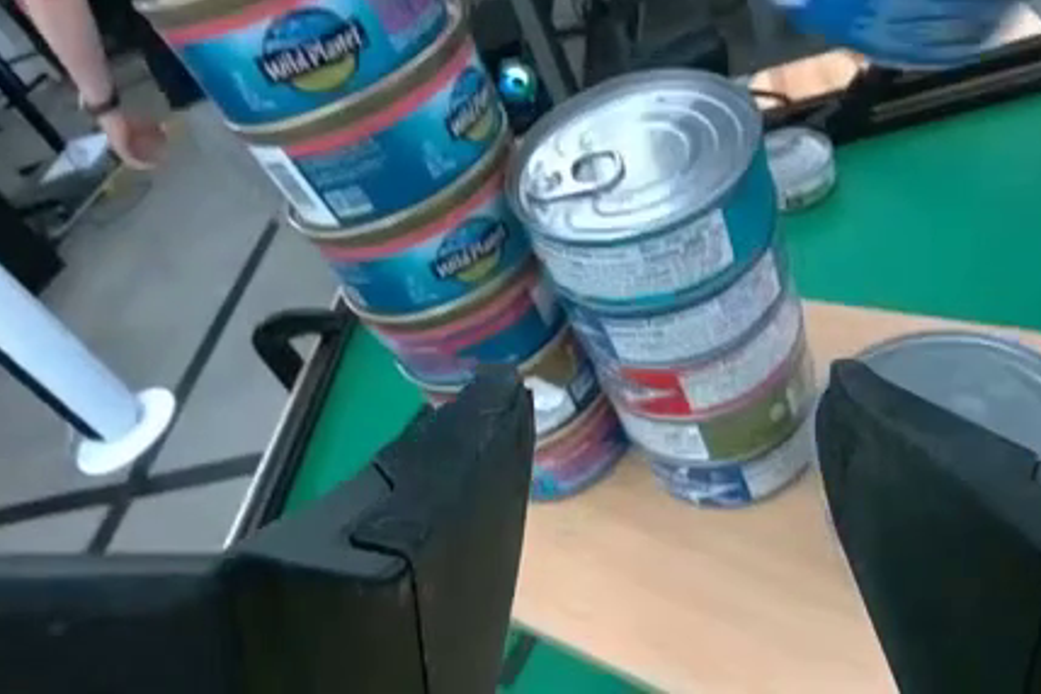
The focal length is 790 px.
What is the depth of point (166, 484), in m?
2.003
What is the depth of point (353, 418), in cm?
67.7
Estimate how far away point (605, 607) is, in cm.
31.1
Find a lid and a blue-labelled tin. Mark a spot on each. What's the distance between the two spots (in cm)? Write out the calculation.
Lid: pixel (971, 370), depth ≈ 26.0 cm
Blue-labelled tin: pixel (367, 156), depth ≈ 24.3 cm
Offset across the image ≈ 20.7 cm
Depth offset = 26.0 - 24.3 = 1.7 cm
Total distance = √(offset across the image² + depth offset²) = √(20.7² + 1.7²) = 20.8 cm
